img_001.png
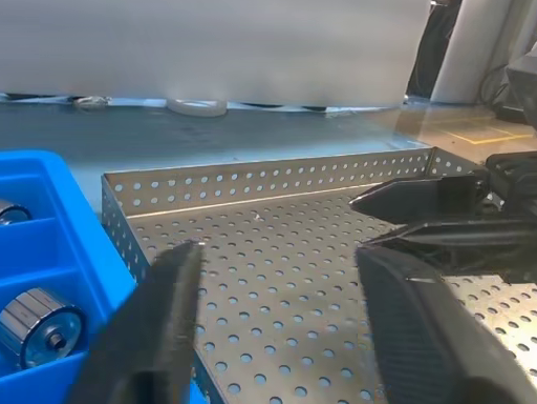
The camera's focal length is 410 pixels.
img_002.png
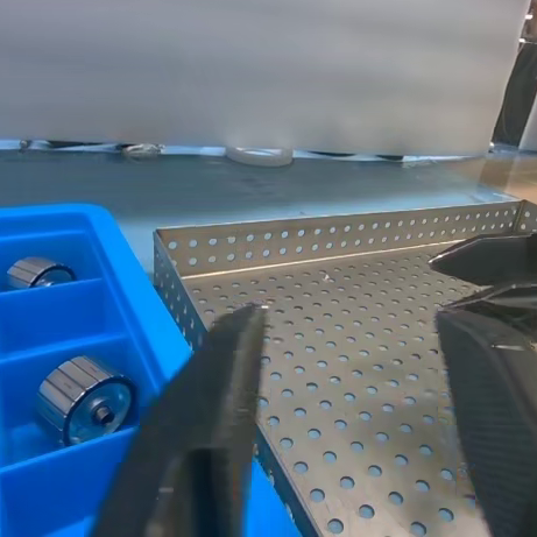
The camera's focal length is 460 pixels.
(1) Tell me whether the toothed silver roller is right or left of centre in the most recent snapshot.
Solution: left
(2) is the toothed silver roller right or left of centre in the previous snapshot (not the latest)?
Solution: left
